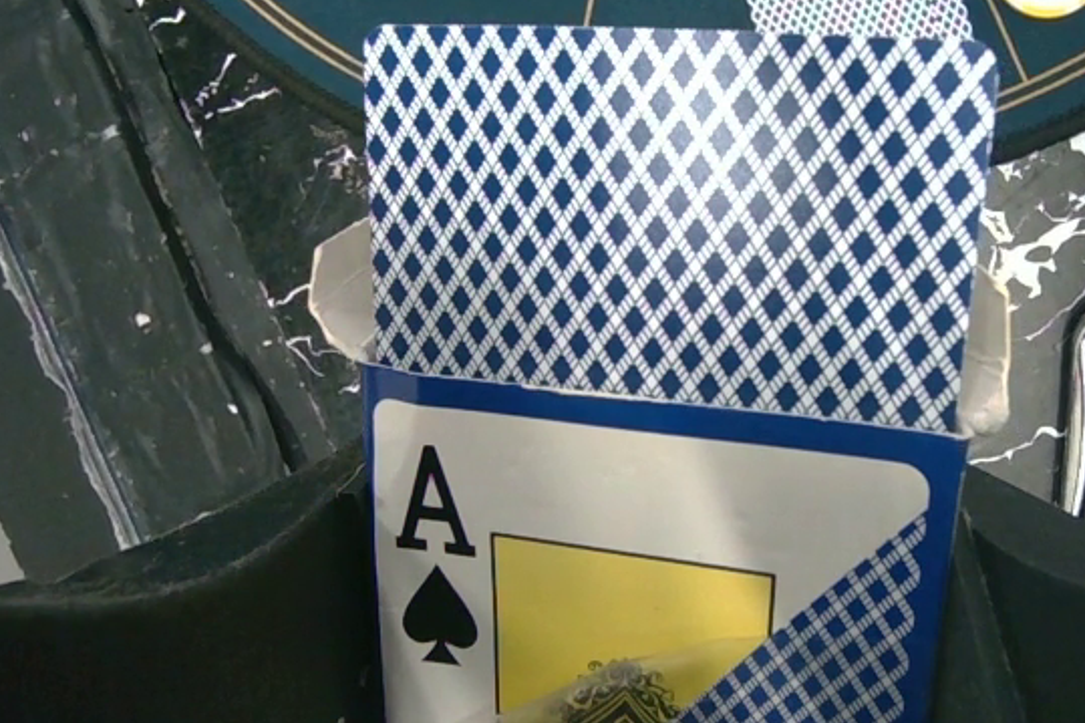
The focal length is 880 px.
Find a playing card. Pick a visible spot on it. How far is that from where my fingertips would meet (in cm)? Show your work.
Where the fingertips would meet: pixel (642, 405), depth ≈ 14.9 cm
Playing card: pixel (612, 534), depth ≈ 8.9 cm
Forward = object depth - fingertip depth = 8.9 - 14.9 = -6.0 cm
Right of the fingertips ≈ -0.2 cm
Down from the fingertips ≈ 0.6 cm
Total distance = sqrt(forward^2 + right^2 + down^2) = sqrt((-6.0)^2 + (-0.2)^2 + 0.6^2) = 6.0 cm
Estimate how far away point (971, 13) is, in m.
0.311
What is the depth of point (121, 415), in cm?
36.1
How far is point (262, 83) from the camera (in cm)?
34.2
